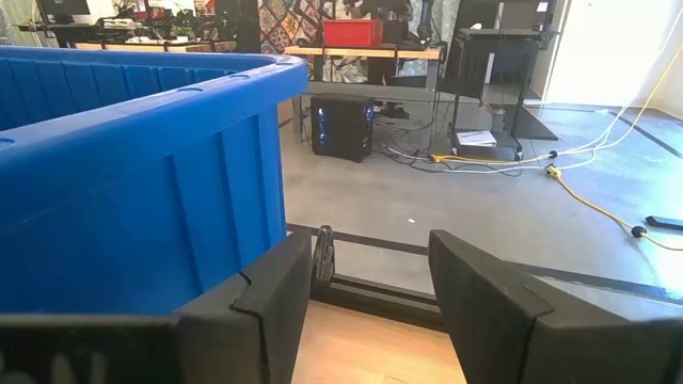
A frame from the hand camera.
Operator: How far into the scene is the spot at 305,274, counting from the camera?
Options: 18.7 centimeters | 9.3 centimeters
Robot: 9.3 centimeters
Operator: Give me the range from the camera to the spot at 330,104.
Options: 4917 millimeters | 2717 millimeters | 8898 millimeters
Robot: 2717 millimeters
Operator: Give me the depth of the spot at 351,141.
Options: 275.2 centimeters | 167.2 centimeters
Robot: 275.2 centimeters
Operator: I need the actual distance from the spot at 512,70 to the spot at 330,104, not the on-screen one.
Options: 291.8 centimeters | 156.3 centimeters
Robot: 156.3 centimeters
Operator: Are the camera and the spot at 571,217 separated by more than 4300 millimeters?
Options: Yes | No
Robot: No
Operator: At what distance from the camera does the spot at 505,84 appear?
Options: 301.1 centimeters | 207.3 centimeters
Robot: 301.1 centimeters
